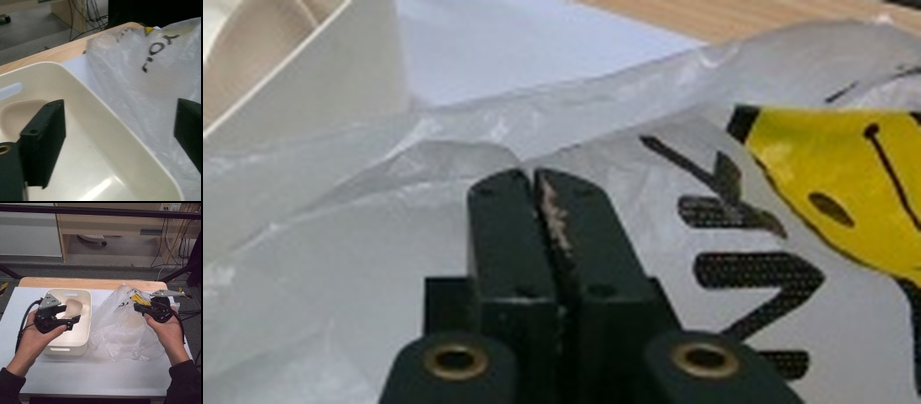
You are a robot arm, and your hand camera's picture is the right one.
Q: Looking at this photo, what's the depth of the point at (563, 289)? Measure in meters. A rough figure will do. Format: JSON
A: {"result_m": 0.08}
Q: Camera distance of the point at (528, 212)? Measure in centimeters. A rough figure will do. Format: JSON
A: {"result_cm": 10}
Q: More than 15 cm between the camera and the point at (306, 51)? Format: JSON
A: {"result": true}
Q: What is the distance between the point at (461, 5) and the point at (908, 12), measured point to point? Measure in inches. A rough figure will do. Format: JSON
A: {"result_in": 9}
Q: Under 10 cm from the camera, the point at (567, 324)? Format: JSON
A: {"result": true}
